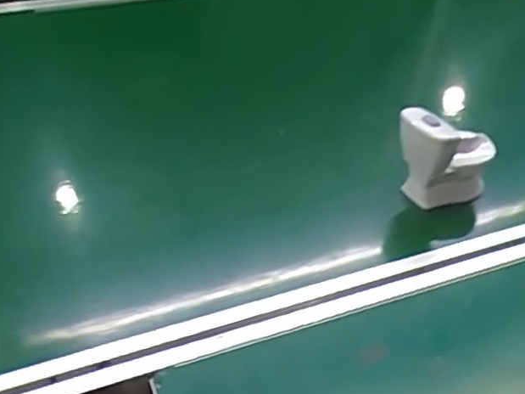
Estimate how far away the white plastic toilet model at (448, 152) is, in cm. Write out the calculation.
Edges: (423, 108), (423, 209)
Real size ≈ 10.6 cm
Apparent size = 209 - 108 = 101 px
Focal length ≈ 580 px
Distance from the camera = focal length × real size / apparent size = 580 × 10.6 / 101 = 60.9 cm
